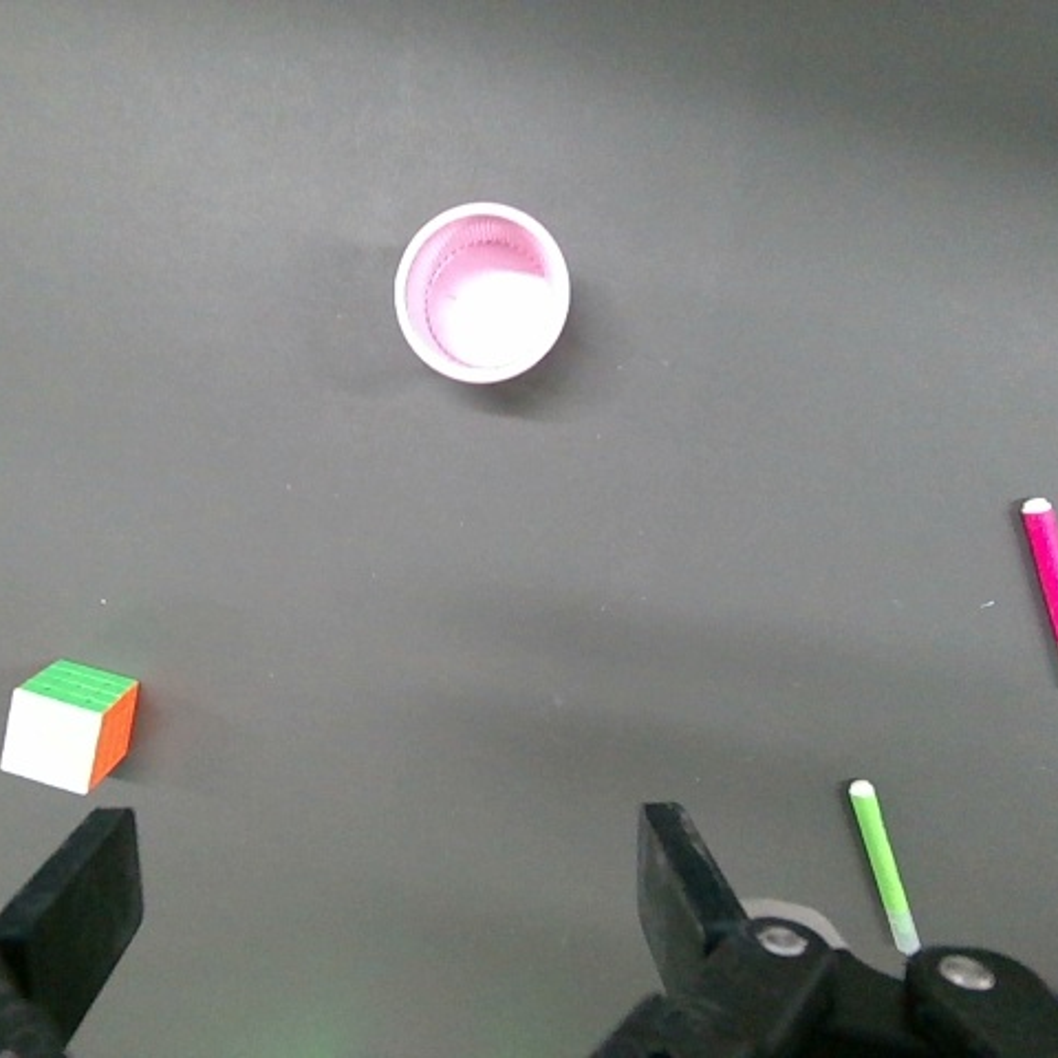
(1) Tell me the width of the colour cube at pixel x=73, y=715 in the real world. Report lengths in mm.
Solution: 81mm
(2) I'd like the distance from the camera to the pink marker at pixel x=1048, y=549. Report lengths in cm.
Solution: 52.4cm
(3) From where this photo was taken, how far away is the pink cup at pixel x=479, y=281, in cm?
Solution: 52.7cm
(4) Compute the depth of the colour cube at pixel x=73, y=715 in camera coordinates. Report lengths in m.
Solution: 0.548m
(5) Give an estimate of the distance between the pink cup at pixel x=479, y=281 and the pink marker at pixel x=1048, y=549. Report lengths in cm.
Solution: 38.9cm
